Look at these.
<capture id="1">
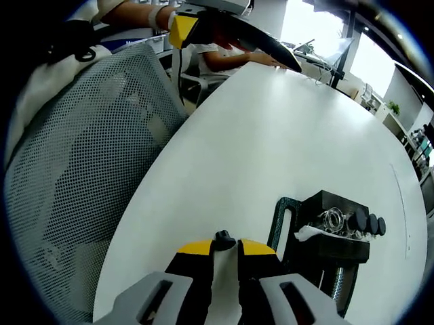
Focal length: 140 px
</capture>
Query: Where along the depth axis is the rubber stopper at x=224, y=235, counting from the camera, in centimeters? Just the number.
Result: 12
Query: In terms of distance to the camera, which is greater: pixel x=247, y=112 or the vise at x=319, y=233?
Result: pixel x=247, y=112
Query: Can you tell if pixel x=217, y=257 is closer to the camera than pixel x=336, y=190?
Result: Yes
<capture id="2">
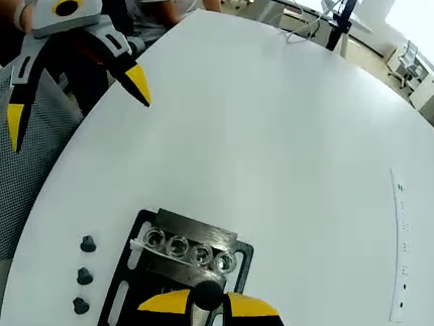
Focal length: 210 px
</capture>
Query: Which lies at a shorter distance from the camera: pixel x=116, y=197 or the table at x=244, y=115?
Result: pixel x=116, y=197
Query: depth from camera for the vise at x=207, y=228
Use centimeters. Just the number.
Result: 19
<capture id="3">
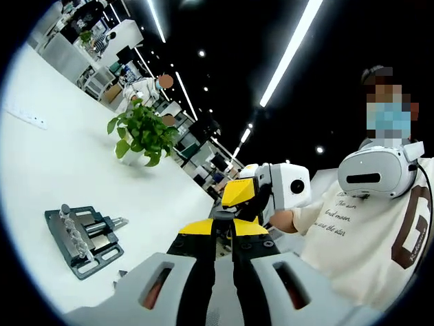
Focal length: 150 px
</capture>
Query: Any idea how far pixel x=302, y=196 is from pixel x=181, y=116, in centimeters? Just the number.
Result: 632
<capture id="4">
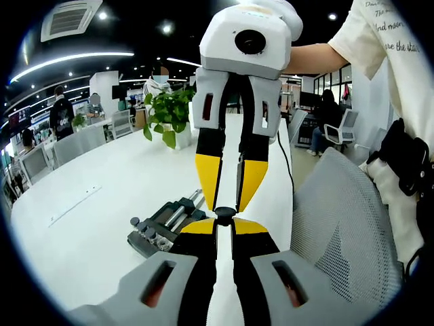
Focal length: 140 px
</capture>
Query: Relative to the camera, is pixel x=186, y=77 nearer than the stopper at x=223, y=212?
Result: No
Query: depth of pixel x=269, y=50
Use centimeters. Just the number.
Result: 8
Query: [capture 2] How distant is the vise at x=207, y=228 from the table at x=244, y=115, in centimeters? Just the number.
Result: 21
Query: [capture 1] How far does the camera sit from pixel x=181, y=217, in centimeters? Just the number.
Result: 14
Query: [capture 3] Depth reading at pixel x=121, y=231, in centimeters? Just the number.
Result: 29
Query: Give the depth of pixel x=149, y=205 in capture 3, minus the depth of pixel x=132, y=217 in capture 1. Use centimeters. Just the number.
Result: 39
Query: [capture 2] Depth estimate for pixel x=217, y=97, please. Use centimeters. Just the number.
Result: 35
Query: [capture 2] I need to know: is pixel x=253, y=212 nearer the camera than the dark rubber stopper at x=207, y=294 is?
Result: No
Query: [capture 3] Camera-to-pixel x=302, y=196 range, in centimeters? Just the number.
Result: 19
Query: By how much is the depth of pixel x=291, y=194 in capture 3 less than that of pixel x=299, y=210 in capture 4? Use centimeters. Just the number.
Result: 9
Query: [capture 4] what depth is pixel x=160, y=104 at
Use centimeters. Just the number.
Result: 58
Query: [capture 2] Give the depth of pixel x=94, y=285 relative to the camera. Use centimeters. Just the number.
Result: 18
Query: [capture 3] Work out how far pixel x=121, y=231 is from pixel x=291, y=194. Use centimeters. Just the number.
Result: 39
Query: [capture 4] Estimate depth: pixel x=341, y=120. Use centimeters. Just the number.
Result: 149
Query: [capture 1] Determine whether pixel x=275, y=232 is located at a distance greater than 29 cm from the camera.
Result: No
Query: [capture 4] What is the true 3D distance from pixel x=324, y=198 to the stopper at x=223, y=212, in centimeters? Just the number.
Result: 25
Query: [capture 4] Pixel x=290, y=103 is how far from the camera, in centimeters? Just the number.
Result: 443
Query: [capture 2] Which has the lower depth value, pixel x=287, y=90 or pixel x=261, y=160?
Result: pixel x=261, y=160
